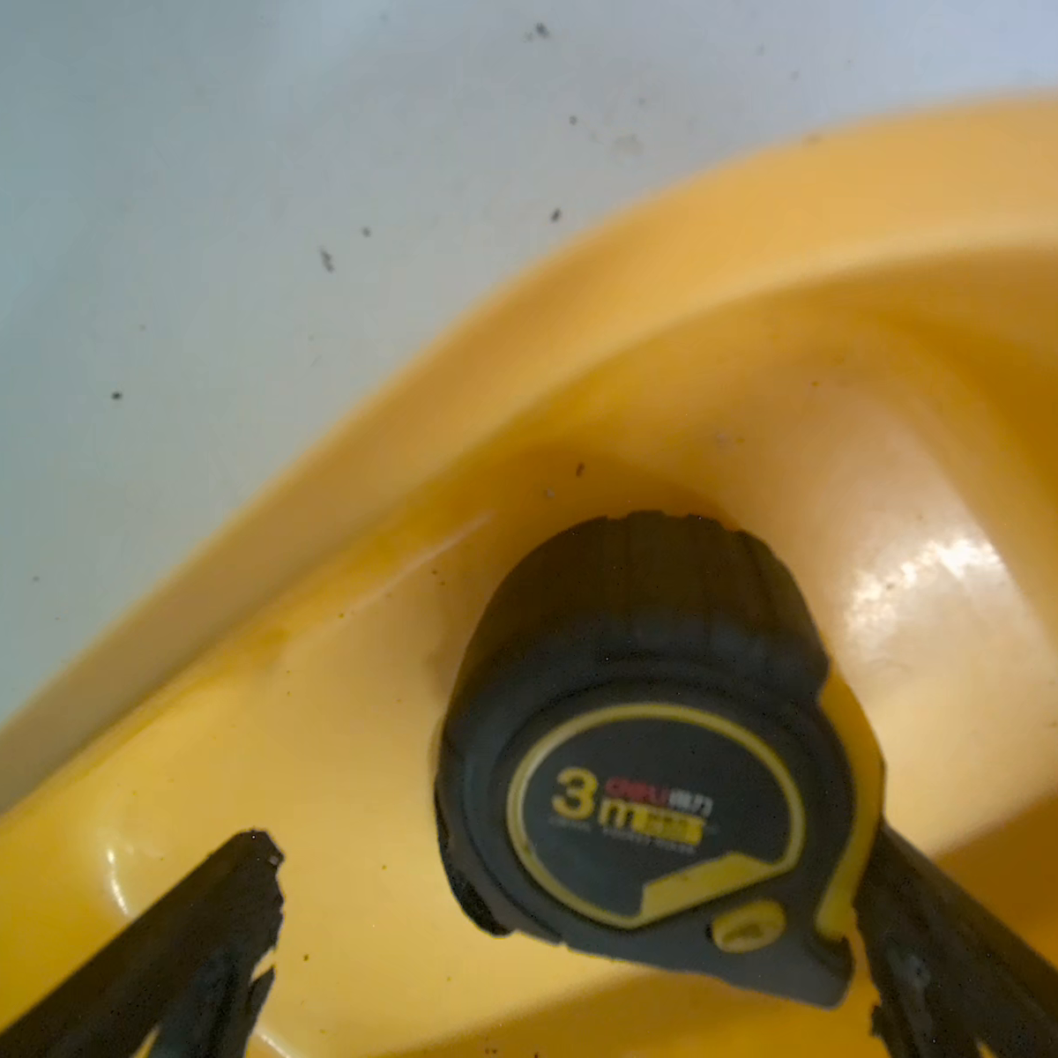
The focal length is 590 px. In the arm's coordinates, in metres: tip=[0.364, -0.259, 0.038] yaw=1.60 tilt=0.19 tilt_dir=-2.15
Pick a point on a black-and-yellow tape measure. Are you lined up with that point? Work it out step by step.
Black-and-yellow tape measure: pixel (646, 758)
Where the gripper would land: (566, 858)
Gap right in the picture ≈ 0.012 m
Gap up in the picture ≈ 0.026 m
Picture right, in the arm's axes = (cos(yaw), sin(yaw)) = (cos(1.60), sin(1.60)) = (-0.029, 1.000)
Picture up, in the arm's axes = (-sin(yaw), cos(yaw)) = (-1.000, -0.029)
Move = gap right × picture right + gap up × picture up = 0.012 × (-0.029, 1.000) + 0.026 × (-1.000, -0.029) = (-0.026, 0.011) m
New position = tip + move = (0.364, -0.259) + (-0.026, 0.011) = (0.338, -0.248) m
Length of the move = √((-0.026)² + 0.011²) = 0.028 m
Lined up (within 0.02 m)? 0.028 ≥ 0.02, so no
